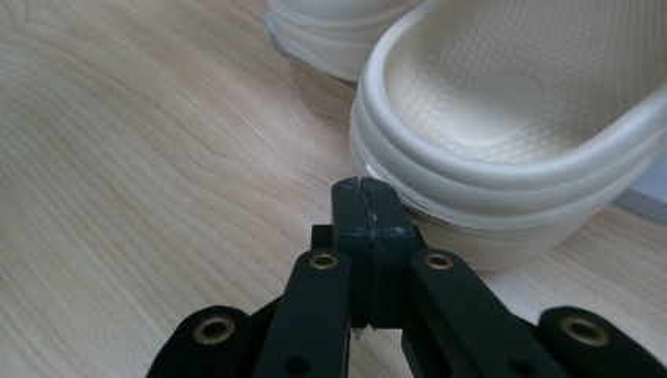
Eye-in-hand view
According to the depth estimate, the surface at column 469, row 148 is 12.2 centimetres from the camera.
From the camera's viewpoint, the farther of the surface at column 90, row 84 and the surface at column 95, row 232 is the surface at column 90, row 84.
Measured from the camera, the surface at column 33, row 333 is 15.0 centimetres away.
